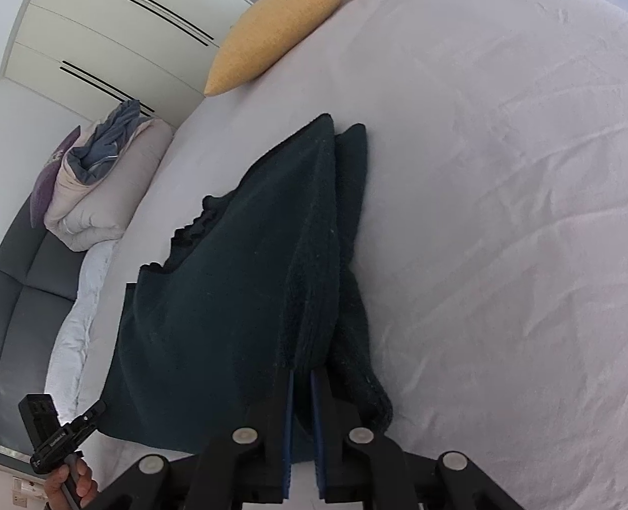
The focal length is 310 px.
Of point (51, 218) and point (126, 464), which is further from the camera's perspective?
point (51, 218)

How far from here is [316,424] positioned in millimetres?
82

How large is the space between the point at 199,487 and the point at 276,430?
0.103ft

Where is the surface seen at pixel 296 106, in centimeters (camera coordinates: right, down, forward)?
(-2.1, -20.4, 38.6)

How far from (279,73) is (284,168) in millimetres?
418

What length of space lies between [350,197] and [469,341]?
12.3cm

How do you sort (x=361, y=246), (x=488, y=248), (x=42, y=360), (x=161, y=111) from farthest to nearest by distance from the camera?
(x=161, y=111) → (x=42, y=360) → (x=361, y=246) → (x=488, y=248)

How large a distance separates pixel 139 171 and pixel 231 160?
1.046 m

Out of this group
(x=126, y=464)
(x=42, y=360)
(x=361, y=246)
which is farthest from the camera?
(x=42, y=360)

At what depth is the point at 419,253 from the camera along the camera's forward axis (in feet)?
0.516

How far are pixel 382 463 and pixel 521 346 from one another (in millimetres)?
78

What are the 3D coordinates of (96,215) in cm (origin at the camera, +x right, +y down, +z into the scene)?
(-94.3, -20.9, 109.6)

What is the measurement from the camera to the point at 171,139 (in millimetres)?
1446

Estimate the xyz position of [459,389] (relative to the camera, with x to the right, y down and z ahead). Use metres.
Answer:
(0.062, 0.054, 0.110)

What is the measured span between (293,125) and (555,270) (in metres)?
0.331

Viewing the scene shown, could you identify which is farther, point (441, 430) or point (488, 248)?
point (488, 248)

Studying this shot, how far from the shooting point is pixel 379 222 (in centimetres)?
18.7

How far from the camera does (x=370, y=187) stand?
20.9 centimetres

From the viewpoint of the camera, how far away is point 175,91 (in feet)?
6.715

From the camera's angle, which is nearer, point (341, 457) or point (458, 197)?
point (341, 457)

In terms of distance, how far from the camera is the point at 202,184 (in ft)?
1.744

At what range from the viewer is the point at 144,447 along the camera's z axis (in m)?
0.282

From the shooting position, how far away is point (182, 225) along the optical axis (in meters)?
0.505
